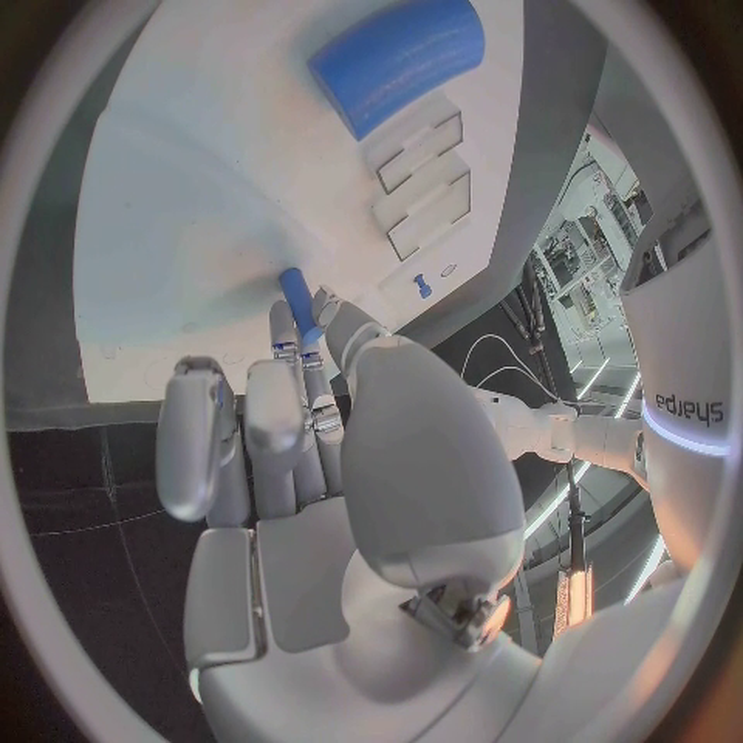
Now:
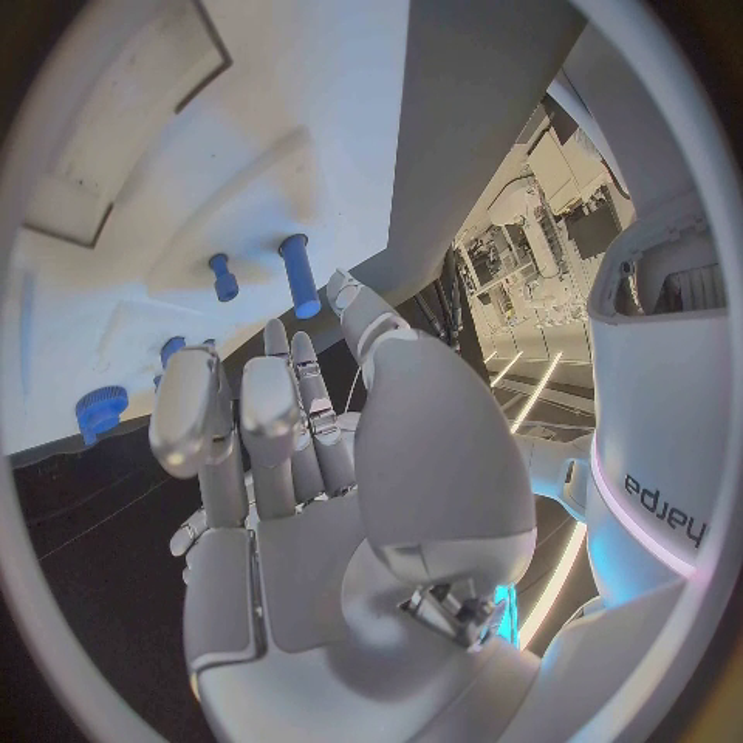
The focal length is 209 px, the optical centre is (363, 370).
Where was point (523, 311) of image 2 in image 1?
[607, 312]
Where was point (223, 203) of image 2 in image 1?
[430, 249]
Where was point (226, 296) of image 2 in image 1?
[424, 295]
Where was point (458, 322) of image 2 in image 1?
[540, 323]
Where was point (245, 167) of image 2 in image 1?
[443, 234]
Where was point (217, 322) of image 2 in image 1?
[391, 315]
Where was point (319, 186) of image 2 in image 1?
[464, 239]
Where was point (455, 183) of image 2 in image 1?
[529, 219]
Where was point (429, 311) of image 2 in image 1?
[514, 317]
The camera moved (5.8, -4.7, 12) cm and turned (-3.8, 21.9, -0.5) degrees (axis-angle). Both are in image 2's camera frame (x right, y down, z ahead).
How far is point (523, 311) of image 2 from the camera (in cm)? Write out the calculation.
Same point in image 1: (607, 312)
Lens distortion: too large to triangulate
Estimated depth ~ 289.8 cm
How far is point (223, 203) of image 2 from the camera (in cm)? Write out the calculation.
Same point in image 1: (430, 249)
Lens distortion: too large to triangulate
Estimated depth ~ 7.2 cm
